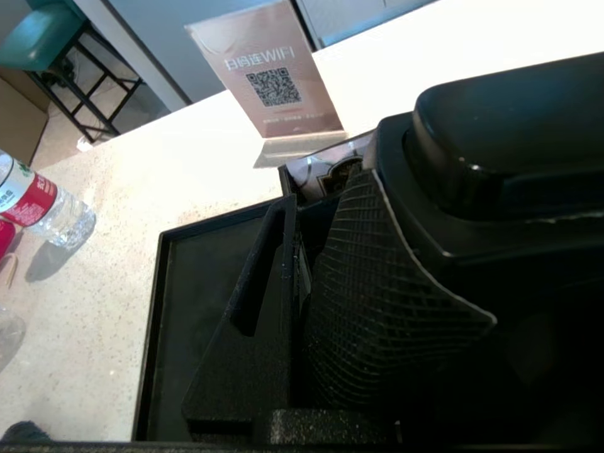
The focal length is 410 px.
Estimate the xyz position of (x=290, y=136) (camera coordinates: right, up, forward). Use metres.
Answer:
(-0.013, 0.103, 0.469)

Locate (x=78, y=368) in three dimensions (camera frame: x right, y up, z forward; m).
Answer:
(-0.236, -0.150, 0.425)

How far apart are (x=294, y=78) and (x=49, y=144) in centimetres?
254.8

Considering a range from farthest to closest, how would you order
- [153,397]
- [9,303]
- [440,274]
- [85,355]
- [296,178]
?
[9,303]
[85,355]
[153,397]
[296,178]
[440,274]

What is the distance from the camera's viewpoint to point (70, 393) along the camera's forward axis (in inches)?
16.18

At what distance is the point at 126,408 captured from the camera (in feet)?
1.242

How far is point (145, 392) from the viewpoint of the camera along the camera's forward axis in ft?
1.209

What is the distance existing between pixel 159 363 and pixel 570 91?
1.311 feet

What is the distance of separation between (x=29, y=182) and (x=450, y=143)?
1.713 feet

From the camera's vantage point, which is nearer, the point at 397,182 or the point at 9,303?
the point at 397,182

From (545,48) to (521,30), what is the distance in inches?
1.59

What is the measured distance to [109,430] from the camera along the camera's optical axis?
1.224ft

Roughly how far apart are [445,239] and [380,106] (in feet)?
1.372

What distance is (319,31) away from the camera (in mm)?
1799

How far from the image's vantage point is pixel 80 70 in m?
2.461

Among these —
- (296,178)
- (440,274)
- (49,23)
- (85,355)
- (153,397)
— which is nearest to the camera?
(440,274)

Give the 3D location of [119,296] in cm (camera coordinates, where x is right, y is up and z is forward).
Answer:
(-20.4, -7.9, 45.3)

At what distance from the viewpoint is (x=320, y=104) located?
16.02 inches

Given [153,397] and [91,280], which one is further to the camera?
[91,280]

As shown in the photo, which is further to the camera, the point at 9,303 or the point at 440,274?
the point at 9,303

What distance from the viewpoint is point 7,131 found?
2284mm

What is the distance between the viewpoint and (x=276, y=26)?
0.338m

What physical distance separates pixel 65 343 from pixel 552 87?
1.682 ft
